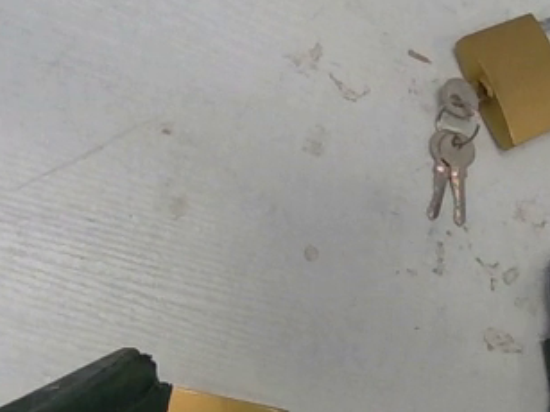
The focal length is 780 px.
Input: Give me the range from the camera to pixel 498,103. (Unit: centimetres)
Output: Approximately 35.6 cm
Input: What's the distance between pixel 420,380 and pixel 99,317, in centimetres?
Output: Approximately 13.7 cm
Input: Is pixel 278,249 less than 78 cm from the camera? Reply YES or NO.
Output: YES
